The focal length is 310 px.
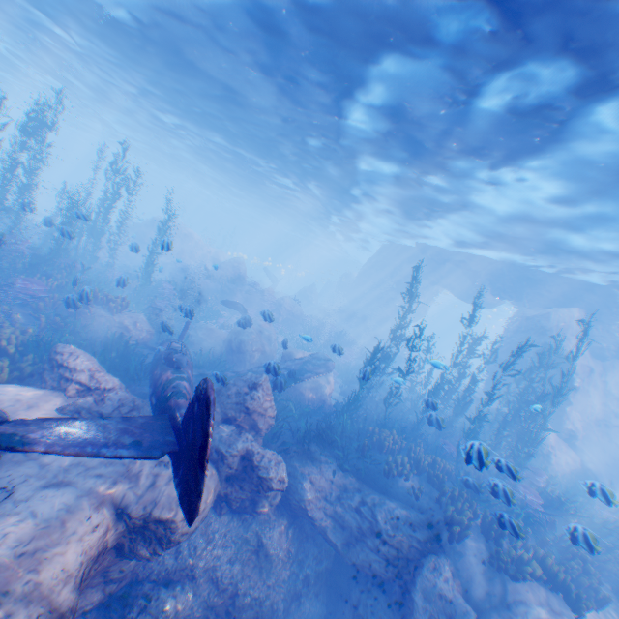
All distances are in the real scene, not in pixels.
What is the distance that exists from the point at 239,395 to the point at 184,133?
26.8m

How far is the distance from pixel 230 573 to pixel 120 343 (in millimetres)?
7894

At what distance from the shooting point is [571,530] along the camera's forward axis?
23.0ft

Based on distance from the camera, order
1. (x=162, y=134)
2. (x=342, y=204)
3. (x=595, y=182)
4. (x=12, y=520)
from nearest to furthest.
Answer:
(x=12, y=520)
(x=595, y=182)
(x=342, y=204)
(x=162, y=134)

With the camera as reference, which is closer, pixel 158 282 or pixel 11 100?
pixel 158 282

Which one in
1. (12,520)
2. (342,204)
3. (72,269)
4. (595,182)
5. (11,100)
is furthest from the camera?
(11,100)

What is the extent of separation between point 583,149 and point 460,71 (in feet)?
15.6

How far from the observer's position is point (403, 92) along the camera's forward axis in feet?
34.9

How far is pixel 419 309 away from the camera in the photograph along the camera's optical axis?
117ft

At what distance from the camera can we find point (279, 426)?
11.1m

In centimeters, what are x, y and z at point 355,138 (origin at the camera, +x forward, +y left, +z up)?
(1520, -226, 838)

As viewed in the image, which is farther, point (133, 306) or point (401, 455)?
point (133, 306)

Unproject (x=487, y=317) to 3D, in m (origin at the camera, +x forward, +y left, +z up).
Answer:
(39.16, -22.58, -1.04)

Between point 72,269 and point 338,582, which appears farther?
point 72,269

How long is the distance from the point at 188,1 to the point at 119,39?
7513 mm

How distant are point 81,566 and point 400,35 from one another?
13386 millimetres

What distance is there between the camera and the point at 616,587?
1024cm

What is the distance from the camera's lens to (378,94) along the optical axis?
1129 cm

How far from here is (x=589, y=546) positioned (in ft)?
22.4

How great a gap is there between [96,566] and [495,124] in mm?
15136

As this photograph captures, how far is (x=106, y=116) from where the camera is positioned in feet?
108

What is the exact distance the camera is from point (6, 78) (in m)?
35.5

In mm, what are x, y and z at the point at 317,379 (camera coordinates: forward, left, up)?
(15172, -403, -3437)
